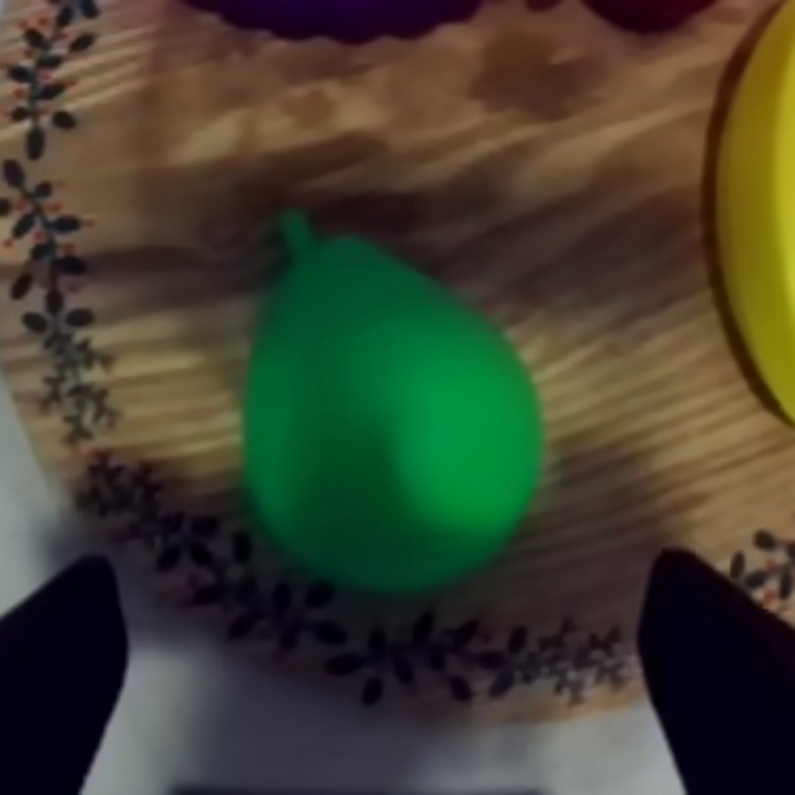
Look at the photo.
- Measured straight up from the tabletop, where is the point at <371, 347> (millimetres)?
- About 49 millimetres
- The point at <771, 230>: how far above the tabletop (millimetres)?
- About 29 millimetres
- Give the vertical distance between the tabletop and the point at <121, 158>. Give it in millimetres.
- About 0 millimetres
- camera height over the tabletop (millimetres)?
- About 202 millimetres
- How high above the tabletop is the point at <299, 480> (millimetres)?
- About 45 millimetres
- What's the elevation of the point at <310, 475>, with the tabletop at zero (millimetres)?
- About 46 millimetres
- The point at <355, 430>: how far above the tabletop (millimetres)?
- About 50 millimetres
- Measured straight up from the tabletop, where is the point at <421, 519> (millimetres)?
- About 48 millimetres
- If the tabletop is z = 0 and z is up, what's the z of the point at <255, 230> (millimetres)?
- About 0 millimetres
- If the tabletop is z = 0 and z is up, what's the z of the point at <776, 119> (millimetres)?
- About 30 millimetres
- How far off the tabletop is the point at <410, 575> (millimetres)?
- About 41 millimetres
